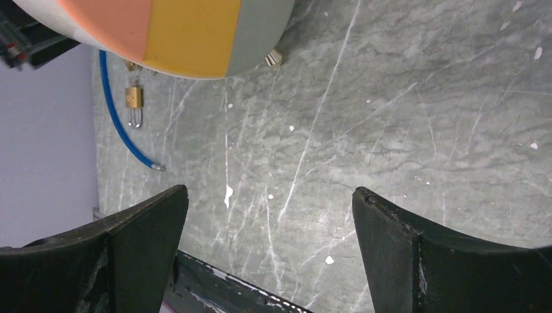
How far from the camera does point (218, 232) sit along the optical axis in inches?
17.44

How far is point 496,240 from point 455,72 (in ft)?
0.47

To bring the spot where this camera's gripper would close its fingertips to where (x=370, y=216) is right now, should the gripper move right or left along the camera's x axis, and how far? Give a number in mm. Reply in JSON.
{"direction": "right", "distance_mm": 43}

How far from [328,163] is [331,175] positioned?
1.4 centimetres

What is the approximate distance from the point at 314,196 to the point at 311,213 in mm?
21

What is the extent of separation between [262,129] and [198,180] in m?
0.16

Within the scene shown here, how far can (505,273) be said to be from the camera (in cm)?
5.0

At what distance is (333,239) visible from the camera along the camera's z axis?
31.9 centimetres

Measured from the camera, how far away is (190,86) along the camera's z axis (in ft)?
1.51

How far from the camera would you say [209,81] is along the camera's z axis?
1.412 feet

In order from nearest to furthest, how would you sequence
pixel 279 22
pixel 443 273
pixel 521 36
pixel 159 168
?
pixel 443 273
pixel 521 36
pixel 279 22
pixel 159 168

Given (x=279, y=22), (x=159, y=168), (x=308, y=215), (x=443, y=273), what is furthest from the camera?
(x=159, y=168)

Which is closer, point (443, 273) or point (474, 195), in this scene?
point (443, 273)

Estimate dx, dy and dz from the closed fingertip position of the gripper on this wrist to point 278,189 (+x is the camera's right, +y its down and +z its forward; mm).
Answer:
(3, 25, 214)

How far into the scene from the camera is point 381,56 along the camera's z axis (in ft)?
0.90

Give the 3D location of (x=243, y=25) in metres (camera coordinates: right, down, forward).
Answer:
(-0.035, -0.118, 0.258)

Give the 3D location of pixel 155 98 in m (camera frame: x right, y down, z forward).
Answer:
(-0.235, -0.106, 0.529)

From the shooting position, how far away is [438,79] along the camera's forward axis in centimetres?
24.5

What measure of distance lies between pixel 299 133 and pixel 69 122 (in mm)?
653

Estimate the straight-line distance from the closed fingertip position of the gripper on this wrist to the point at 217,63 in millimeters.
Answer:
154

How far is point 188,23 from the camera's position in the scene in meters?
0.22

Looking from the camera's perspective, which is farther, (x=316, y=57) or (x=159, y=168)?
(x=159, y=168)

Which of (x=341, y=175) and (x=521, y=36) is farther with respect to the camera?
(x=341, y=175)

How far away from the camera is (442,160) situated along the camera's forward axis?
24.7cm

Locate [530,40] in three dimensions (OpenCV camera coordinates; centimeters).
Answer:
(18.4, -8.4, 20.7)

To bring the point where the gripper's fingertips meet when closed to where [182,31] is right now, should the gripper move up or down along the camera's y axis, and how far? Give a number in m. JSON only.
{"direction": "up", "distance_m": 0.114}

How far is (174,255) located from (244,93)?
0.29 metres
